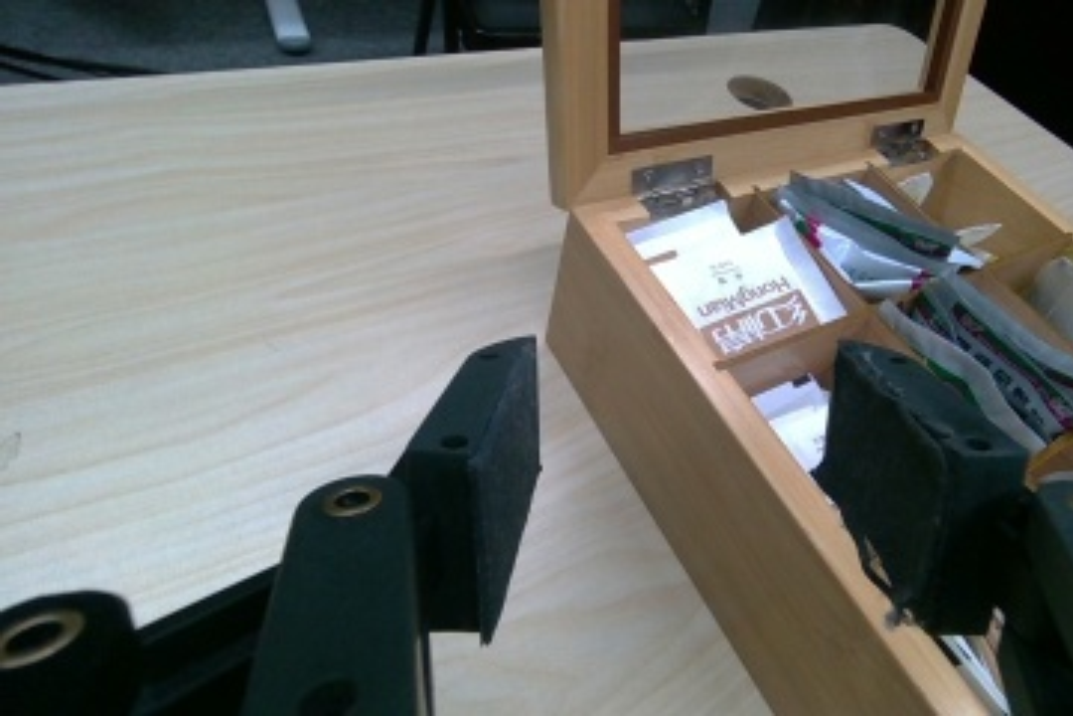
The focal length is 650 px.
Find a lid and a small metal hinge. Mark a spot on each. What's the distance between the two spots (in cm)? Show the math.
Lid: pixel (660, 99), depth ≈ 24.8 cm
Small metal hinge: pixel (672, 186), depth ≈ 24.9 cm
Gap in the image plane ≈ 3.3 cm
Depth gap = 24.9 - 24.8 = 0.1 cm
Straight-line distance = sqrt(gap in the image plane^2 + depth gap^2) = sqrt(3.3^2 + 0.1^2) = 3.3 cm
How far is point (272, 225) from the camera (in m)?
0.293
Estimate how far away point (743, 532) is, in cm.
19.2
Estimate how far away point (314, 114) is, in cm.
34.9
